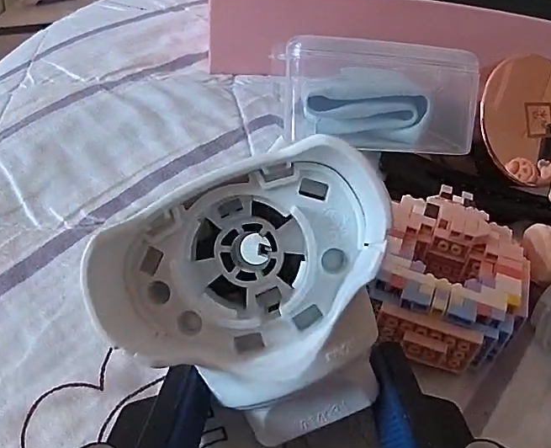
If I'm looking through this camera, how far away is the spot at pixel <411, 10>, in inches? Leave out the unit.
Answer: 8.9
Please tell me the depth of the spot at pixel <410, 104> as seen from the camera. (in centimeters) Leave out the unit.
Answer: 14.8
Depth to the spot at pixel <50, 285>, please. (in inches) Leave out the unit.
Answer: 5.5
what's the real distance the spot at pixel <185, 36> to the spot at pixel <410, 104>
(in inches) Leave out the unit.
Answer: 6.5
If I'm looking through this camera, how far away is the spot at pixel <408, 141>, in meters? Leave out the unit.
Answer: 0.151
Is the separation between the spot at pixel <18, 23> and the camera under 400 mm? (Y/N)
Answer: N
